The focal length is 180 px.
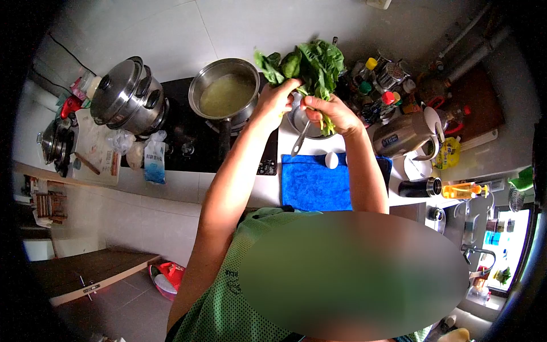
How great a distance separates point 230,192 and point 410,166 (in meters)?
0.715

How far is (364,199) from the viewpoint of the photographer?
0.322 meters

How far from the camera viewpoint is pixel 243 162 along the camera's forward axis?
0.966 feet

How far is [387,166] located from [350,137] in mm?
366

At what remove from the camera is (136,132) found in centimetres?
52.7

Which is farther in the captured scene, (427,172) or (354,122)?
(427,172)

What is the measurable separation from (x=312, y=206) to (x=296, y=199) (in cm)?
5.9

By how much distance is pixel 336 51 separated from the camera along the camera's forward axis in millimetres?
255

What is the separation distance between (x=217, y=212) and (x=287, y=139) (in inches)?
15.42

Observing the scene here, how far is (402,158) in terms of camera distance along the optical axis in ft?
1.882

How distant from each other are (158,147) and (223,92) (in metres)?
0.309

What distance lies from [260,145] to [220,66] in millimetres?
410

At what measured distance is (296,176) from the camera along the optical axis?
575 mm

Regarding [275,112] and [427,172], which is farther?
[427,172]

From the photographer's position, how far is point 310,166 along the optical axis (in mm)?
579

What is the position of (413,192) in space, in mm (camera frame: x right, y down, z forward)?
(577, 125, 586)

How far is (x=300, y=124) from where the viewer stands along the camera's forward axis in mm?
606

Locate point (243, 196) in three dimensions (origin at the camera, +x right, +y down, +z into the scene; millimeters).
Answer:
(-67, 60, 313)

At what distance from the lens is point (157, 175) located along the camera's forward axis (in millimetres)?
532

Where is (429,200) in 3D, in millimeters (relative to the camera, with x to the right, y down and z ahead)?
(713, 175, 592)
